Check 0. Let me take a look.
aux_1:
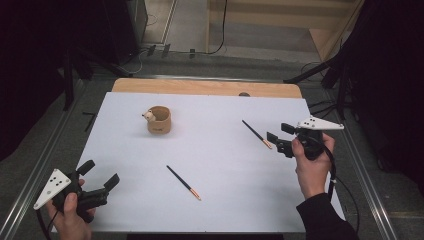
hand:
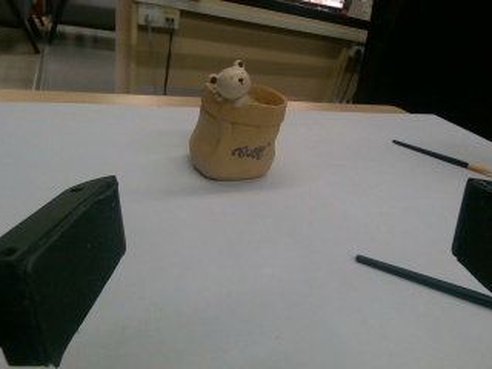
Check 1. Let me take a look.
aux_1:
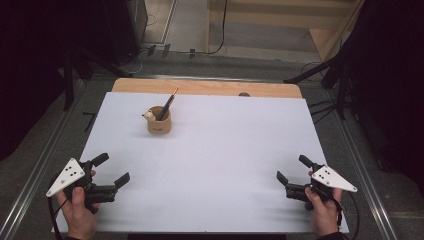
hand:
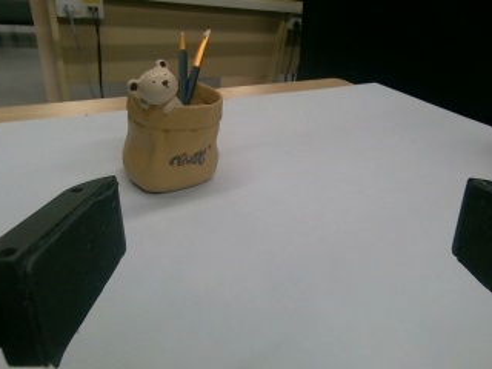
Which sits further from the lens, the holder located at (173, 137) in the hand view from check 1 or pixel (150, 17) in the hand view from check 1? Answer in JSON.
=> {"answer": "pixel (150, 17) in the hand view from check 1"}
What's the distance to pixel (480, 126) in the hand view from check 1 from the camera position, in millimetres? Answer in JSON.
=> {"answer_mm": 552}
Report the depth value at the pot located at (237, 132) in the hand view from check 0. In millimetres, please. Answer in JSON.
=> {"answer_mm": 287}
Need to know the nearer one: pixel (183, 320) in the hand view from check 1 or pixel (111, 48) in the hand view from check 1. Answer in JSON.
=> {"answer": "pixel (183, 320) in the hand view from check 1"}
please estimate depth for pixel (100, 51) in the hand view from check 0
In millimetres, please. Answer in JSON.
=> {"answer_mm": 3304}
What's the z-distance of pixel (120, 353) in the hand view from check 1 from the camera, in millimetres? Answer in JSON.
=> {"answer_mm": 168}
